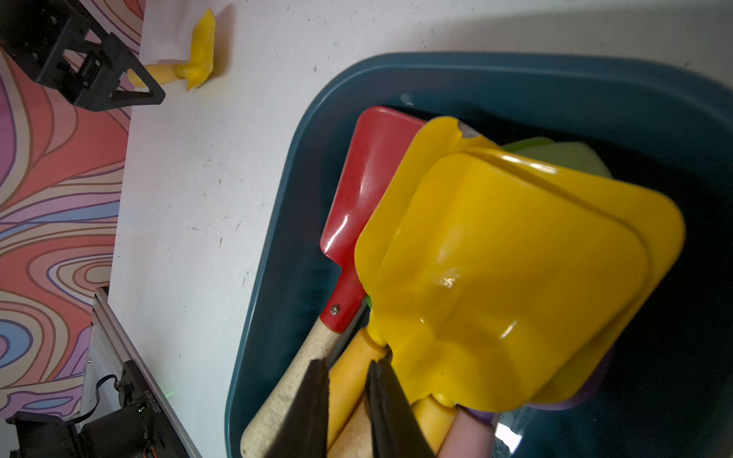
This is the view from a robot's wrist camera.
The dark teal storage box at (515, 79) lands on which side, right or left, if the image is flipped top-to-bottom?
Right
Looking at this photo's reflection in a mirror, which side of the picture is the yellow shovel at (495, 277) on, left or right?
Left
